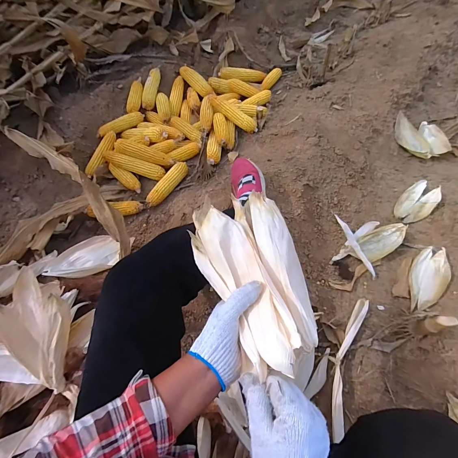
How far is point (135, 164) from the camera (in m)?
0.929
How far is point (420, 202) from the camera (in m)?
0.921
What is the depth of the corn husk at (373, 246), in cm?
85.1
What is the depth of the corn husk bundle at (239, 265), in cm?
37.5
